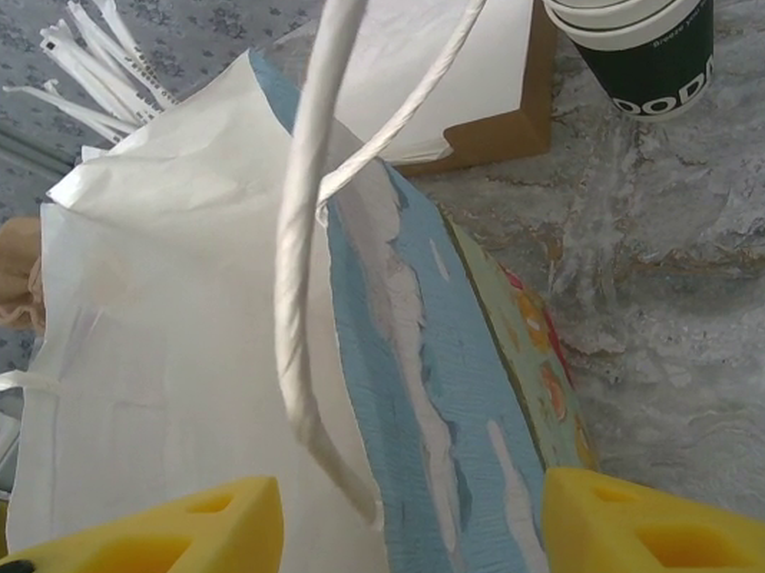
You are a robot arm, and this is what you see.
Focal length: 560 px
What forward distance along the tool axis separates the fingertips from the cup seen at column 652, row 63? 10.5 in
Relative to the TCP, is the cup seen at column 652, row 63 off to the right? yes
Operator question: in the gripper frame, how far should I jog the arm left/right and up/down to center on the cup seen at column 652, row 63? 5.5 in to the right, 2.0 in up
